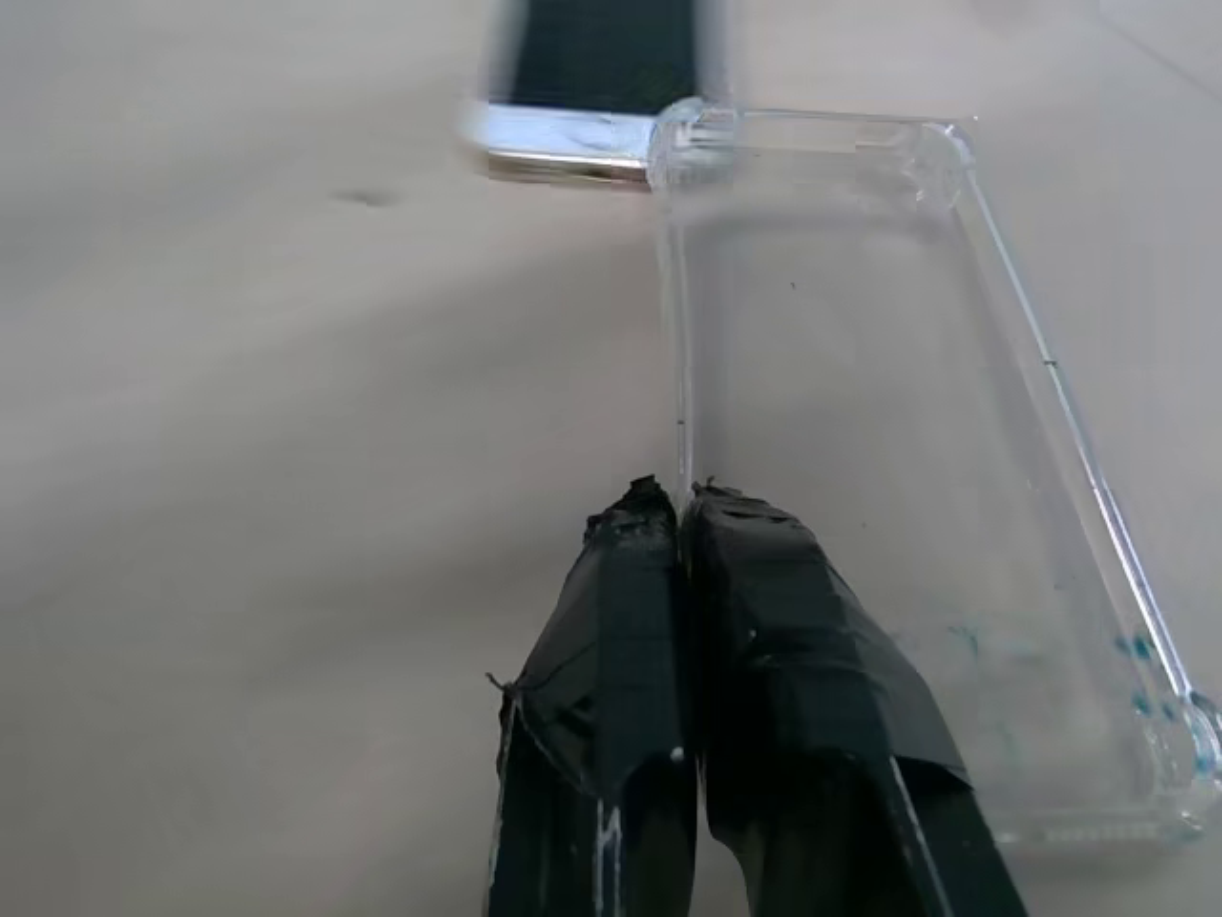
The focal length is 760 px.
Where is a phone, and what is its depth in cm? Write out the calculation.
Location: (587, 75)
Edges: (491, 85), (705, 93)
Size in pixels = √((705 - 491)² + (93 - 85)²) = 214 px
Physical size ≈ 4.9 cm
Distance from the camera = focal length · physical size / size in pixels = 760 · 4.9 / 214 = 17.4 cm
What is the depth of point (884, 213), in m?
0.160
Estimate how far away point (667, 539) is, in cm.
8.0
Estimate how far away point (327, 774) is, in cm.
9.3
